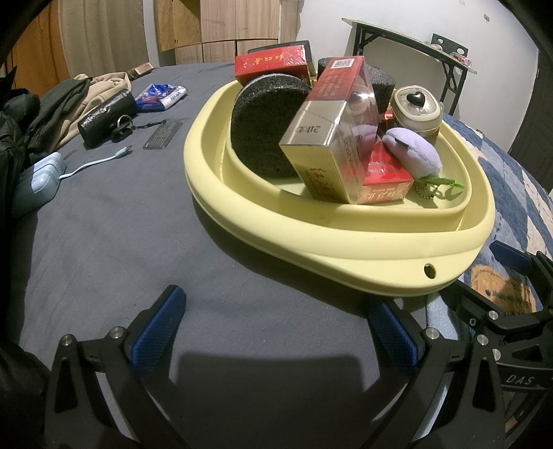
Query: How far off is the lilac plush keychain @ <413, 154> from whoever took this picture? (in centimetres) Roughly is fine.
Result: about 12cm
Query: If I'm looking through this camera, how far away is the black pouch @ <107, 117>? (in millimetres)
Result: about 182mm
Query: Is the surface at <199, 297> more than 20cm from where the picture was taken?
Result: no
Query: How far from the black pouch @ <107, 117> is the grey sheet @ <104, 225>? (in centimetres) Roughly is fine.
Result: about 17cm
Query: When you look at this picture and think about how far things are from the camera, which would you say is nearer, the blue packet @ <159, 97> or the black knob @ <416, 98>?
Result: the black knob
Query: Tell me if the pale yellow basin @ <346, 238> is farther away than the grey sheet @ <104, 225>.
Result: no
